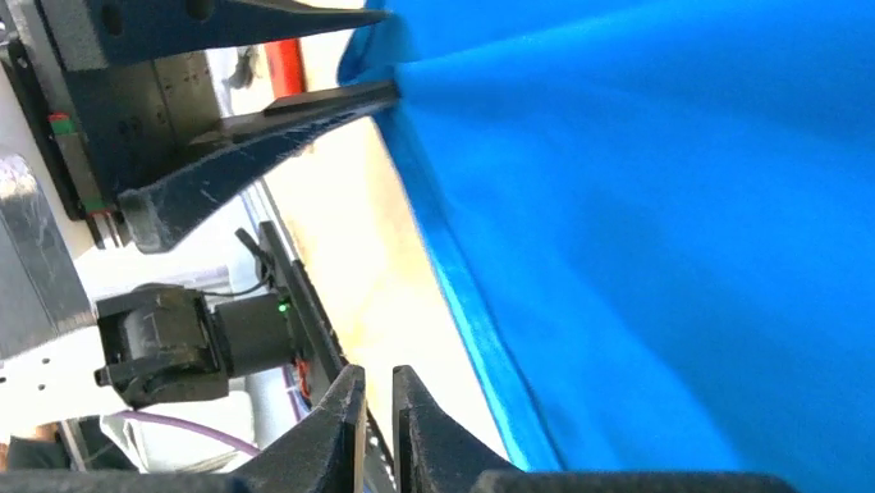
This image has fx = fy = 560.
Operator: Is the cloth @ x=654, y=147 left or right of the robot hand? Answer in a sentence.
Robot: Relative to the end effector, the cloth @ x=654, y=147 falls on the right.
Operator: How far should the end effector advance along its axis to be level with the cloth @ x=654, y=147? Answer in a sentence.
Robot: The approach depth from the fingertips to the cloth @ x=654, y=147 is about 2.8 centimetres.
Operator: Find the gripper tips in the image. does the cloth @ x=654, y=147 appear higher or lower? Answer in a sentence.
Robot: In the image, the cloth @ x=654, y=147 appears higher than the gripper tips.
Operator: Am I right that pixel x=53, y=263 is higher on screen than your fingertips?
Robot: Yes.
